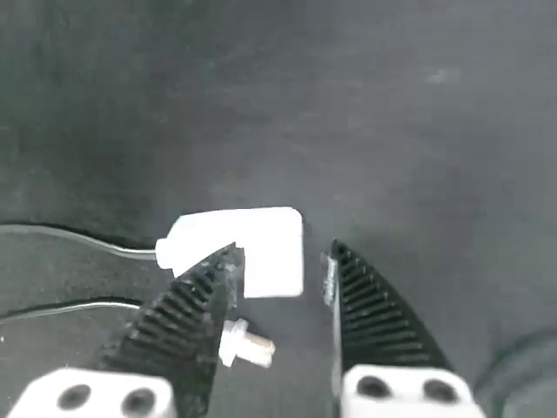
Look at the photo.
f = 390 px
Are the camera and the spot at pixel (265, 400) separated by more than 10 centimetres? Yep.
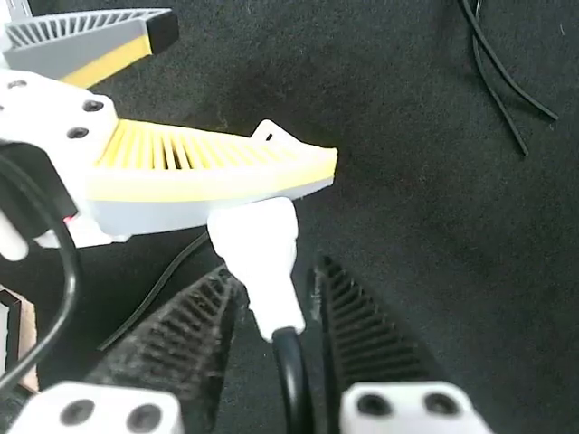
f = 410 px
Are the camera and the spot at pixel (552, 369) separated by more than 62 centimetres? Nope.
